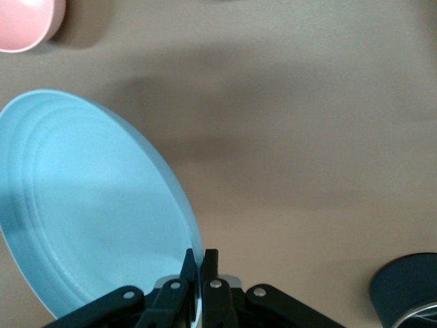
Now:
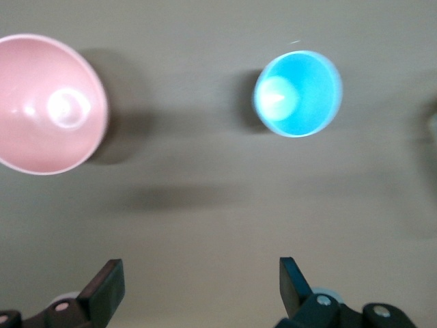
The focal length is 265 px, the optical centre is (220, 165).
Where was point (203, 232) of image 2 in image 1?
[178, 115]
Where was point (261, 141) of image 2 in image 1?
[227, 10]
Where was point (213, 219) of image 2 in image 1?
[186, 101]
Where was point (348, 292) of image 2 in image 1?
[328, 177]
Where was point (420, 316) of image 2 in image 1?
[405, 203]
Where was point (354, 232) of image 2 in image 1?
[335, 113]
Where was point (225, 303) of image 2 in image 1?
[206, 184]
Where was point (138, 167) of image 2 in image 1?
[108, 50]
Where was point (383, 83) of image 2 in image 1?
out of view
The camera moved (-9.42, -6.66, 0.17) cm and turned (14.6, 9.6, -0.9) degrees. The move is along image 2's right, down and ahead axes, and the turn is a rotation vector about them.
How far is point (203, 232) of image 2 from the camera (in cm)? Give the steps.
Match in image 1: (178, 115)
Lens distortion: small
With the camera's turn undone = (178, 115) rotated by (-14.6, -9.6, 0.9) degrees = (132, 182)
Parallax in x = 132 - 203 = -71 px
Pixels from centre = 132 - 220 = -88 px
Depth = (focal length * move right - pixels from centre * move ahead) / parallax = (265 * (-9.42) - (-88) * 0.17) / (-71) = (-2496.3 - (-14.96)) / (-71) = -2481.34 / (-71) = 34.9 cm
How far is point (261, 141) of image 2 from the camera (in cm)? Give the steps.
Match in image 1: (227, 10)
Lens distortion: small
With the camera's turn undone = (227, 10) rotated by (-14.6, -9.6, 0.9) degrees = (185, 89)
Parallax in x = 185 - 261 = -76 px
Pixels from centre = 185 - 220 = -35 px
Depth = (focal length * move right - pixels from centre * move ahead) / parallax = (265 * (-9.42) - (-35) * 0.17) / (-76) = (-2496.3 - (-5.95)) / (-76) = -2490.35 / (-76) = 32.8 cm
